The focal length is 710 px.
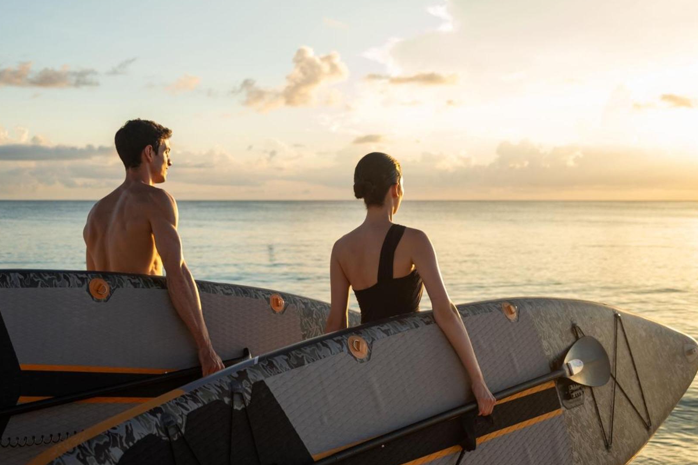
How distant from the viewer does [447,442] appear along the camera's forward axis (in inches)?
129

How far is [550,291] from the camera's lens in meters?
18.3

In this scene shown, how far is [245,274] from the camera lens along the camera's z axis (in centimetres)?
2171

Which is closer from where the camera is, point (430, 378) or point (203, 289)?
point (430, 378)

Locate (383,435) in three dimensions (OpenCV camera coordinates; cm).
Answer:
(15, 86, 301)

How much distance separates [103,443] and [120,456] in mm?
73

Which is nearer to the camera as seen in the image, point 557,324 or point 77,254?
point 557,324

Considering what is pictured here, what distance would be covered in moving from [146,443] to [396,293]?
1.26 metres

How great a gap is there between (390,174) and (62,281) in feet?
6.57

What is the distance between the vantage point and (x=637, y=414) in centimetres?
445

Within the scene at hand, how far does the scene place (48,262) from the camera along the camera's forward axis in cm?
2364

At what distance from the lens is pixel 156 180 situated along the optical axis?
4075 mm

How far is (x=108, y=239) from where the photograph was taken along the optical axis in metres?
4.12

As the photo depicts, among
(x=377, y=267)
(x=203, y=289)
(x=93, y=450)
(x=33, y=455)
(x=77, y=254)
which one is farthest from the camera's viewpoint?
(x=77, y=254)

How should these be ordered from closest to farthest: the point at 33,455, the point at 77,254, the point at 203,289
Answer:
the point at 33,455 → the point at 203,289 → the point at 77,254

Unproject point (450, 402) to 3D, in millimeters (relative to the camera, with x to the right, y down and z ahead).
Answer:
(473, 791, 3286)

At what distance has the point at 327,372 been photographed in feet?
9.75

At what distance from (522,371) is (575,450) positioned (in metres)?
0.62

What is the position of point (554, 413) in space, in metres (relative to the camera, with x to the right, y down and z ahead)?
(1.12, 0.99, 3.83)

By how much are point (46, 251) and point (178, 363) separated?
25824 millimetres

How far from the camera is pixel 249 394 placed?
2.74m

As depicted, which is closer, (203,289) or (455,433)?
(455,433)

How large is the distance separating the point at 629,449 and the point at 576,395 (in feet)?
2.24
